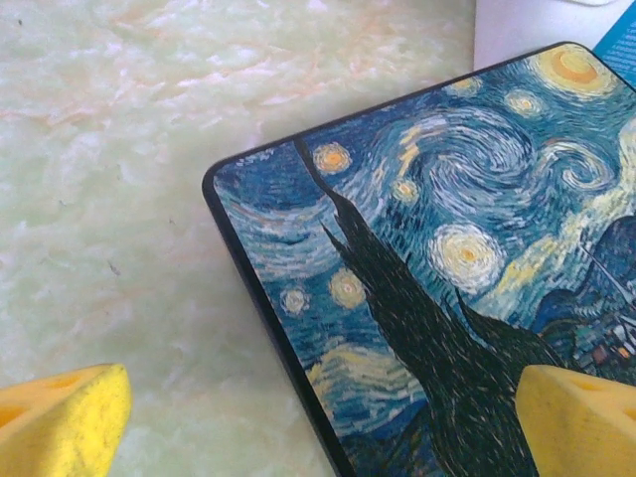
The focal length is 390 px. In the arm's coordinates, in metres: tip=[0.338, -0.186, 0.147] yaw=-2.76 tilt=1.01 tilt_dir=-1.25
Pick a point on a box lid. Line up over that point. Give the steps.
Box lid: at (447, 248)
Where the gripper would land: (308, 387)
Offset right in the image ~ 0.057 m
Offset up in the image ~ 0.057 m
Image right, in the arm's axes = (cos(yaw), sin(yaw)) = (cos(-2.76), sin(-2.76)) = (-0.928, -0.372)
Image up, in the arm's axes = (-sin(yaw), cos(yaw)) = (0.372, -0.928)
Move = offset right * image right + offset up * image up = 0.057 * (-0.928, -0.372) + 0.057 * (0.372, -0.928) = (-0.032, -0.074) m
New position = tip + move = (0.338, -0.186) + (-0.032, -0.074) = (0.306, -0.260) m
Length of the move = sqrt((-0.032)**2 + (-0.074)**2) = 0.081 m
Already lined up (within 0.02 m)? 0.081 >= 0.02, so no
